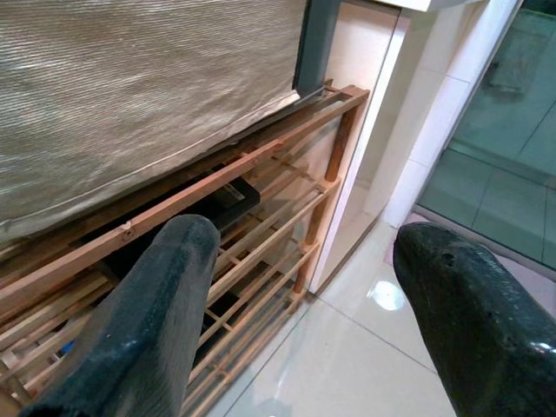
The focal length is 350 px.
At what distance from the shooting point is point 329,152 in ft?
2.241

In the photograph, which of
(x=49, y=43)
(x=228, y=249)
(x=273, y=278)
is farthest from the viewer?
(x=273, y=278)

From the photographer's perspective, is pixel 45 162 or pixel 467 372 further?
pixel 45 162

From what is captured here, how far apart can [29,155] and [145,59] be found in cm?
9.3

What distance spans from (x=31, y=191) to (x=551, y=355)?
254 millimetres

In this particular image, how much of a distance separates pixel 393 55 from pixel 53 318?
609 mm

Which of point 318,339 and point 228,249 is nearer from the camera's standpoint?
point 228,249

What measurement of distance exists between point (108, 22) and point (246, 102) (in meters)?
0.160

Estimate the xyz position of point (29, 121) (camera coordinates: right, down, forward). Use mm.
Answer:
(-138, -45, 192)

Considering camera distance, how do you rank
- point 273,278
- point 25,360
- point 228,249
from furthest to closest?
point 273,278
point 228,249
point 25,360

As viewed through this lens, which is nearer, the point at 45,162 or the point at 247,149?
the point at 45,162

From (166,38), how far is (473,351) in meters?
0.249

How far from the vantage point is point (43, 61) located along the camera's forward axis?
0.184 meters

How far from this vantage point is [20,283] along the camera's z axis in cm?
22.3

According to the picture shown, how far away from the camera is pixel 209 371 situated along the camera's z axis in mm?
754

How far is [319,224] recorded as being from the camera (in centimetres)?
78.1

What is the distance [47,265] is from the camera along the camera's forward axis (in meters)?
0.237

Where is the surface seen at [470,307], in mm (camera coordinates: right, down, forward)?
(36, 20, 65)

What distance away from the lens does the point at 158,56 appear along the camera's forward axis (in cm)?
23.9

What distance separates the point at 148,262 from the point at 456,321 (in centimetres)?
6.4

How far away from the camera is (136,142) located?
256mm

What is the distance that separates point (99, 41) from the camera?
202 mm

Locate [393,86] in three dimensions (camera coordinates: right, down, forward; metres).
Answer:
(0.201, -0.203, 0.609)
